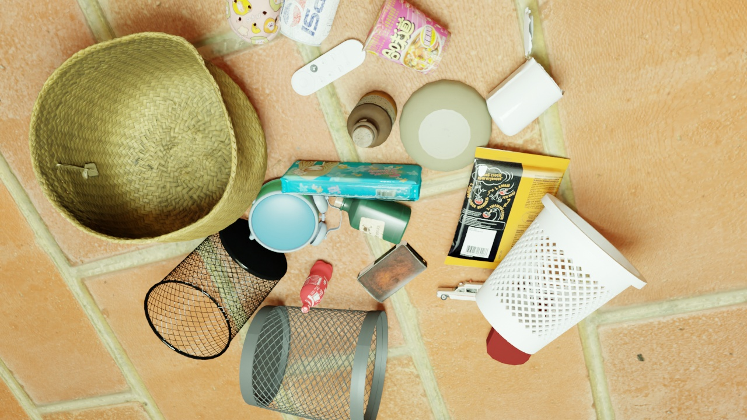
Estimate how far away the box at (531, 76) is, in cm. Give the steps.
Opposite edges: (527, 9), (507, 135)
Actual size ≈ 19.0 cm
Apparent size = √((527 − 507)² + (135 − 9)²) = 128 px
Focal length ≈ 540 px
Depth = focal length × actual size ÷ apparent size = 540 × 19.0 ÷ 128 = 80.2 cm
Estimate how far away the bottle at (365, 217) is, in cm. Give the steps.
Opposite edges: (329, 197), (406, 227)
Actual size ≈ 14.4 cm
Apparent size = √((406 − 329)² + (227 − 197)²) = 83 px
Depth = focal length × actual size ÷ apparent size = 540 × 14.4 ÷ 83 = 93.7 cm
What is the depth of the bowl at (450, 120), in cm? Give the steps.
Opposite edges: (399, 125), (491, 125)
Actual size ≈ 14.9 cm
Apparent size = 491 − 399 = 92 px
Depth = focal length × actual size ÷ apparent size = 540 × 14.9 ÷ 92 = 87.5 cm
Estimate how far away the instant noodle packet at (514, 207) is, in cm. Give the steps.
Opposite edges: (523, 153), (491, 268)
Actual size ≈ 20.3 cm
Apparent size = √((523 − 491)² + (268 − 153)²) = 119 px
Depth = focal length × actual size ÷ apparent size = 540 × 20.3 ÷ 119 = 92.1 cm
